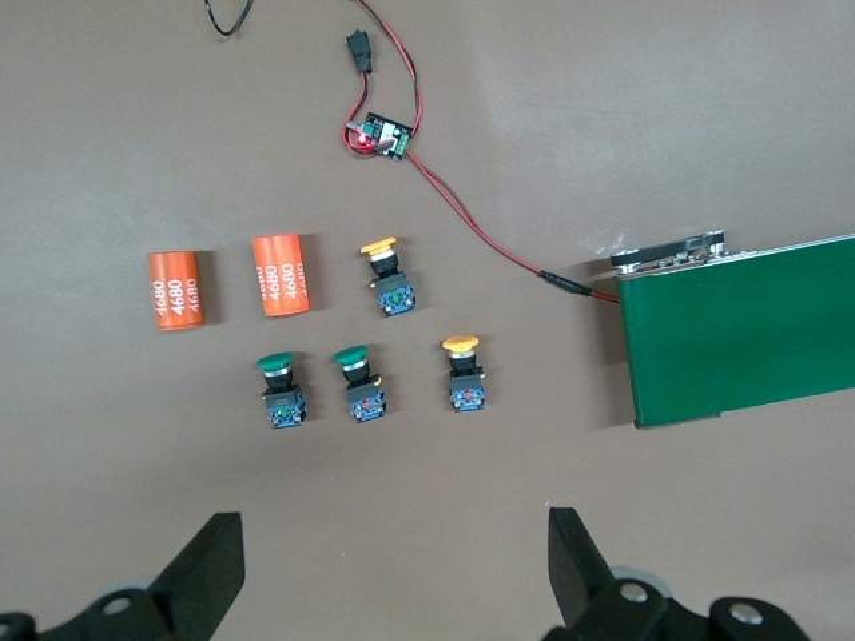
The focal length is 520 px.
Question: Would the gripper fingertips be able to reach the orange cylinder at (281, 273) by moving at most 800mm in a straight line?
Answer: Yes.

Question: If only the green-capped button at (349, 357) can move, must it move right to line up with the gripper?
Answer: Yes.

